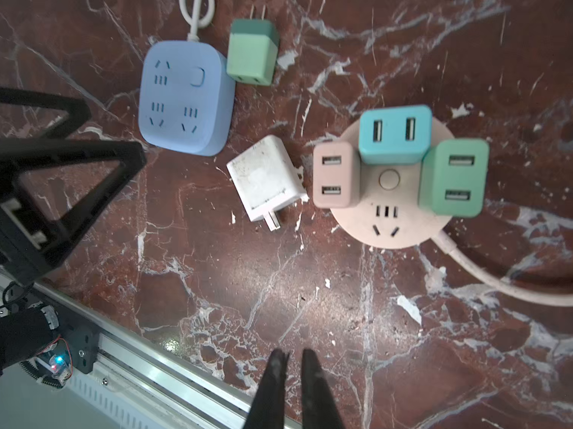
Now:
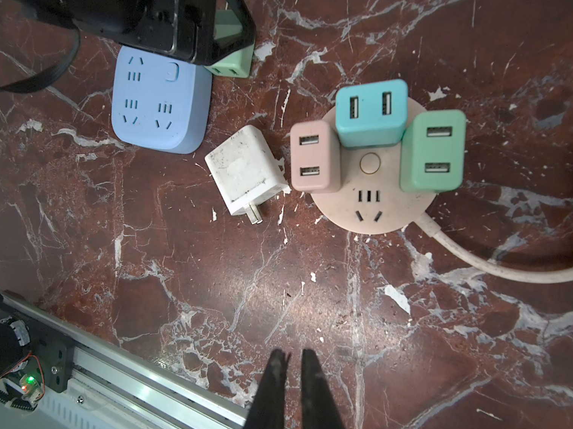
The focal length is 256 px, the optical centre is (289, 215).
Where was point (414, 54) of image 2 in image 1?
[439, 69]
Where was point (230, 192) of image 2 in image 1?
[251, 200]
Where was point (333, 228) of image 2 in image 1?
[349, 238]
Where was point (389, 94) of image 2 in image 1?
[413, 119]
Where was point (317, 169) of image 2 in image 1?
[338, 189]
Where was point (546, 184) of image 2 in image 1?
[566, 207]
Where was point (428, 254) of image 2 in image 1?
[442, 269]
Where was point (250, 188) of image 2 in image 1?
[270, 197]
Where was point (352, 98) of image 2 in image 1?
[376, 122]
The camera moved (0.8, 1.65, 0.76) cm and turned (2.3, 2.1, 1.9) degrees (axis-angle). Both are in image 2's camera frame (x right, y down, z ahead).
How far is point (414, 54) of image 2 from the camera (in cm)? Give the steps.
Same point in image 1: (439, 69)
Lens distortion: small, but non-square pixels can throw off triangulation
Depth ≈ 20.6 cm
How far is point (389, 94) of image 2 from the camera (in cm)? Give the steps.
Same point in image 1: (413, 119)
Lens distortion: small, but non-square pixels can throw off triangulation
Depth ≈ 14.7 cm
